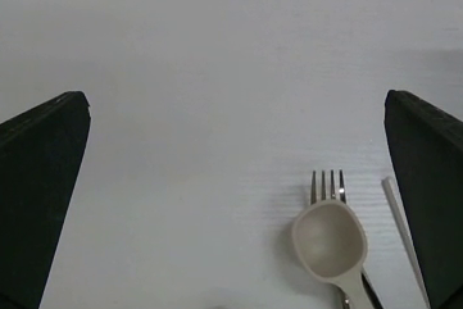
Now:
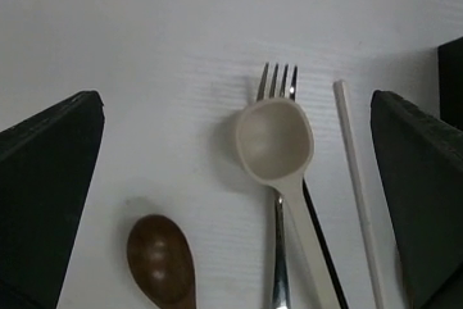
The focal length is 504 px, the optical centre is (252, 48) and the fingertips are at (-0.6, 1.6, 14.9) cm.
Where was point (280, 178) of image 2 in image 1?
[340, 275]
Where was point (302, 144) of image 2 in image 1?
[356, 241]
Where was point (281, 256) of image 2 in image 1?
out of view
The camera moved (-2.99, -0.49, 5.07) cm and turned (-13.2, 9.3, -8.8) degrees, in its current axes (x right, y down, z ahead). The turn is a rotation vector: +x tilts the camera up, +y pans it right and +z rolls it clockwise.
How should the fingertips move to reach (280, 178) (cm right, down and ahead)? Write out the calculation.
In image 1: (340, 275)
Lens distortion: small
With the camera's turn undone = (340, 275) rotated by (13.2, -9.3, 8.8) degrees = (230, 149)
Disparity in x = 230 - 280 = -50 px
Pixels from centre = 230 - 252 = -22 px
Depth = (focal length · move right - pixels from centre · move ahead) / disparity = (504 · (-2.99) - (-22) · 5.07) / (-50) = (-1506.96 - (-111.54)) / (-50) = -1395.42 / (-50) = 27.9 cm
Right of the camera = (x - centre x) · depth / focal length = (280 - 252) · 27.9 / 504 = 1.5 cm
Down from the camera = (y - centre y) · depth / focal length = (178 - 48) · 27.9 / 504 = 7.2 cm
Offset = (right, down, depth) - fingertips = (1.5, 7.2, 27.9) - (-0.6, 1.6, 14.9) = (2.1, 5.6, 13.0) cm
Between the fingers? no
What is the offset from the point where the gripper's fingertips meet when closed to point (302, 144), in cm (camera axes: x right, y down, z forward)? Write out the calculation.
In image 1: (356, 241)
Lens distortion: small
With the camera's turn undone = (356, 241) rotated by (13.2, -9.3, 8.8) degrees = (249, 121)
Disparity in x = 249 - 302 = -53 px
Pixels from centre = 249 - 252 = -3 px
Depth = (focal length · move right - pixels from centre · move ahead) / disparity = (504 · (-2.99) - (-3) · 5.07) / (-53) = (-1506.96 - (-15.21)) / (-53) = -1491.75 / (-53) = 28.1 cm
Right of the camera = (x - centre x) · depth / focal length = (302 - 252) · 28.1 / 504 = 2.8 cm
Down from the camera = (y - centre y) · depth / focal length = (144 - 48) · 28.1 / 504 = 5.4 cm
Offset = (right, down, depth) - fingertips = (2.8, 5.4, 28.1) - (-0.6, 1.6, 14.9) = (3.4, 3.8, 13.2) cm
Between the fingers? no
